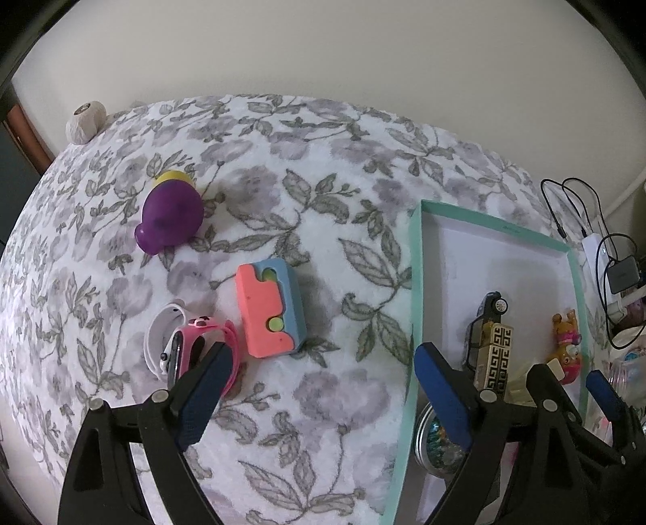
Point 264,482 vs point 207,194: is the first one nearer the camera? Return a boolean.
true

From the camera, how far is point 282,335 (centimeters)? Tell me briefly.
Roughly 15.8 centimetres from the viewpoint.

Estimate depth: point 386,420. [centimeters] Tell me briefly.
It's 15.5 centimetres away.

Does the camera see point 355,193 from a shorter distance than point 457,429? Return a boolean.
false

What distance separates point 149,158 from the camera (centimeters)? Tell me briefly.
Roughly 25.4 centimetres from the viewpoint.

